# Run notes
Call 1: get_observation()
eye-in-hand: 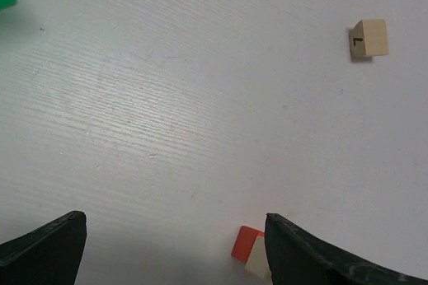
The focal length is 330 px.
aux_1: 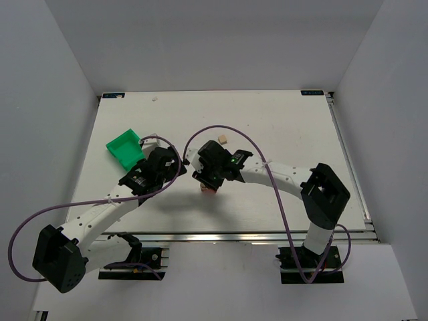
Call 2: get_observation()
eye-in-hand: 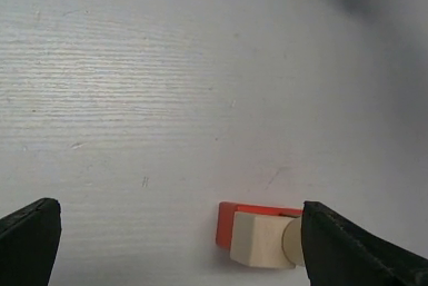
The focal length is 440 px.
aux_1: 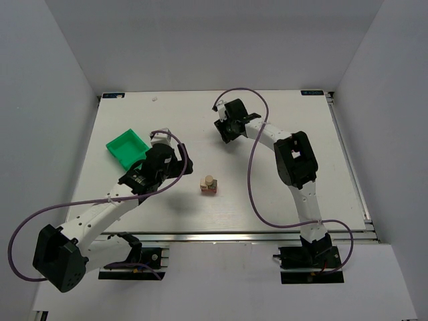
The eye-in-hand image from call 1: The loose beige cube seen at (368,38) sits 0.308 m from the camera.
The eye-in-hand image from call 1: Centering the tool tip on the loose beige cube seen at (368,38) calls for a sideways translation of 0.181 m to the right.
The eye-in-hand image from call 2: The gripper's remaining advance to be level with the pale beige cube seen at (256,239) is 0.040 m.
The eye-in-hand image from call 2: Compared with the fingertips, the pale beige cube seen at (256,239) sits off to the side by 0.040 m to the right.
